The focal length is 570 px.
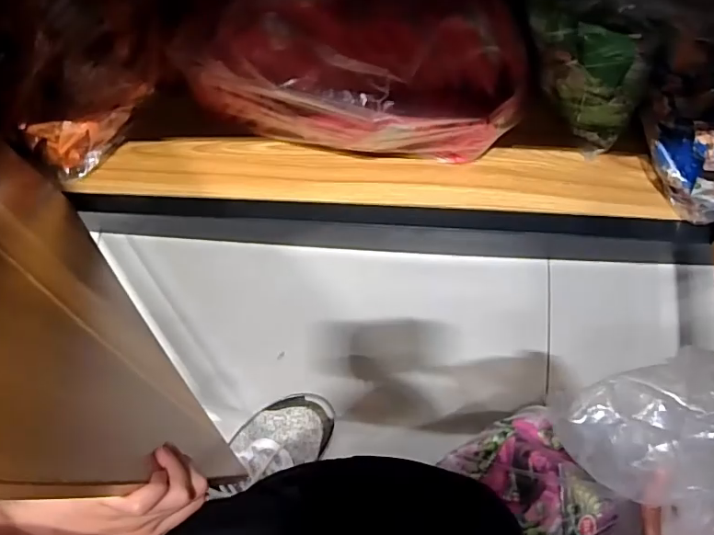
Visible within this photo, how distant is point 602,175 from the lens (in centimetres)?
60.3

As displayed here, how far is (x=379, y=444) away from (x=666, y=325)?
0.395 m

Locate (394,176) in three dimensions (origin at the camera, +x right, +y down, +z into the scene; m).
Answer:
(0.042, -0.097, 0.612)

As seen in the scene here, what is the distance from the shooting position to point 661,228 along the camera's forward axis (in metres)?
0.585

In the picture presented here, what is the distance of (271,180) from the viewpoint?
24.55 inches

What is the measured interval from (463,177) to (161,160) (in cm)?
35.7

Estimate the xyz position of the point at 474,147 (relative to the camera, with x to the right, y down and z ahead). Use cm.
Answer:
(13.0, -12.4, 59.0)

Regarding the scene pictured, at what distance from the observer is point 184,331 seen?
0.701 meters

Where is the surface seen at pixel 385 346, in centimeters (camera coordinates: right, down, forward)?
(3.6, 9.4, 68.0)

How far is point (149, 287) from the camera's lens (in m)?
0.732

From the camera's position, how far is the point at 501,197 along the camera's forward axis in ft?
1.973

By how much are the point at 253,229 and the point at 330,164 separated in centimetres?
11.6

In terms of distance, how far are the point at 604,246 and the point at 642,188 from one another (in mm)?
83

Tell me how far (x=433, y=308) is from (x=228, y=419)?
11.09 inches

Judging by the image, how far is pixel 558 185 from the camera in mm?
598

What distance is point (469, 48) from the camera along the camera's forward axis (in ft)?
1.684

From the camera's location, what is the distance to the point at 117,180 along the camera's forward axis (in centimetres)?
63.7
